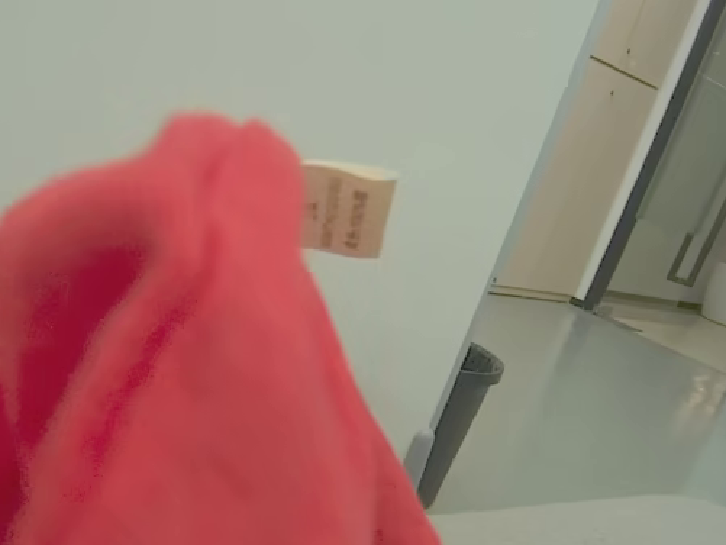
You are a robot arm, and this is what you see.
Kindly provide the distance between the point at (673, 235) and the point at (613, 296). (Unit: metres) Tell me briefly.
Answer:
I get 0.51 m.
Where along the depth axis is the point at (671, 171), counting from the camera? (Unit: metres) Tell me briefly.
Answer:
About 4.33 m from the camera.
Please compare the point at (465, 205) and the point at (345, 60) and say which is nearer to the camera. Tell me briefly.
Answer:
The point at (345, 60), it seems.
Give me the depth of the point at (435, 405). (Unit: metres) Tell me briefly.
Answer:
Looks like 1.18 m.
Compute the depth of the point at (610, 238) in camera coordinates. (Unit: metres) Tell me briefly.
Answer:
4.32 m from the camera.
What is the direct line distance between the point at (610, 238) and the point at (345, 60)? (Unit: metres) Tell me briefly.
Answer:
I get 3.73 m.
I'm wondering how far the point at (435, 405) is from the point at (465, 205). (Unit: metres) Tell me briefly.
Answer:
Straight line: 0.33 m.
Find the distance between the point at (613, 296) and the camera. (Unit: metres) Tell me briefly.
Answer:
About 4.44 m.
